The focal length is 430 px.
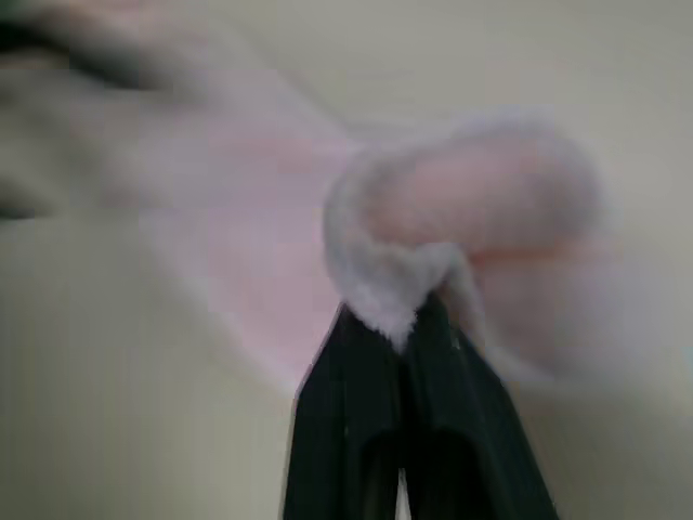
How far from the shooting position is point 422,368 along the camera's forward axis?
0.204ft

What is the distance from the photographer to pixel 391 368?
0.209 ft

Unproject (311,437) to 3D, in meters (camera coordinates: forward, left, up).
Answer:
(0.058, 0.004, -0.024)

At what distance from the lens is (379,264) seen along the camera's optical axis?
7.5 cm

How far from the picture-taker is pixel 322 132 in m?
0.223

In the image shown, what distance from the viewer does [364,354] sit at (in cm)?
6.4

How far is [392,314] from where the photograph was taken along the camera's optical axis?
0.068 meters

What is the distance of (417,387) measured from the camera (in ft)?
0.202

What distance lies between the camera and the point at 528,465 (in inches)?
2.20

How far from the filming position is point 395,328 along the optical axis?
0.222ft
